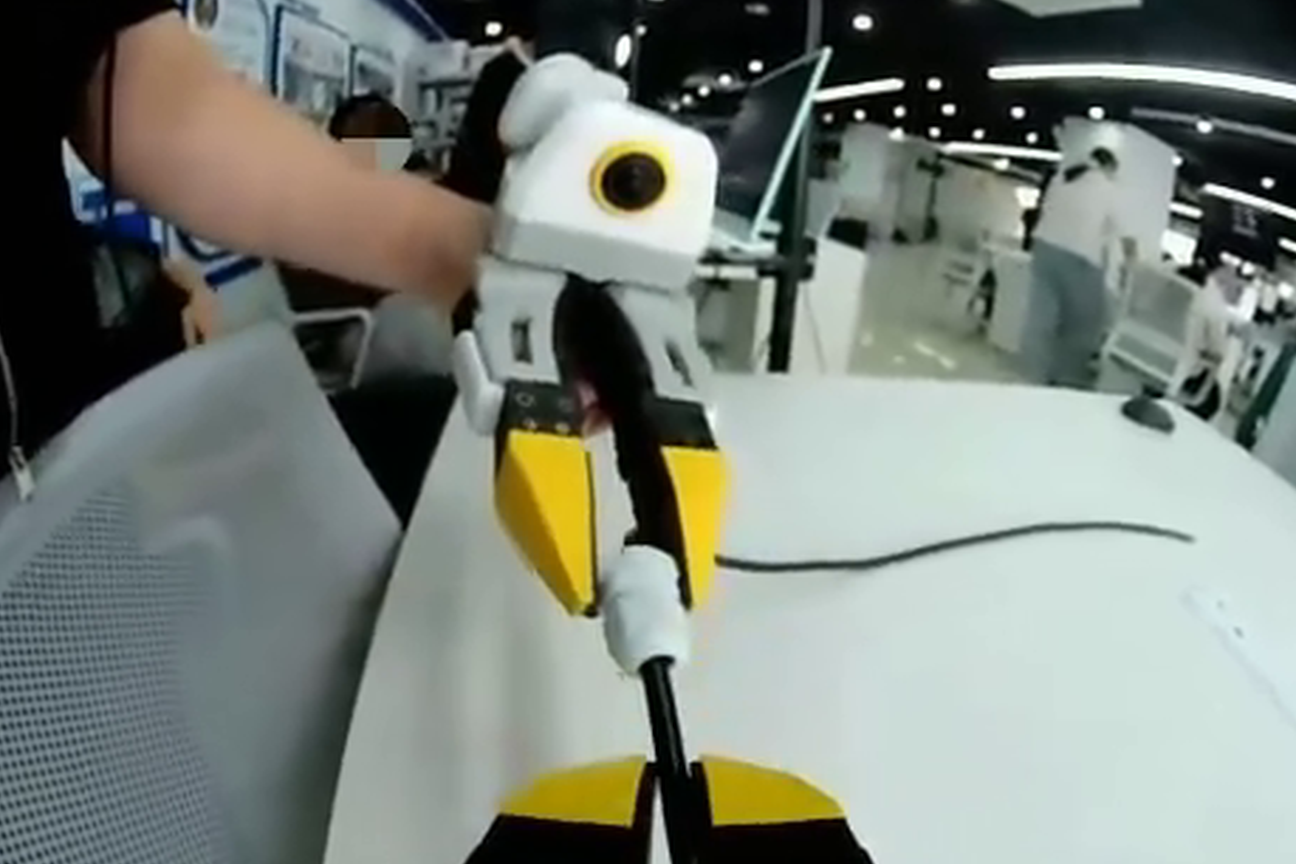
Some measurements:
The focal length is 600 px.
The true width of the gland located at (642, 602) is 0.020 meters.
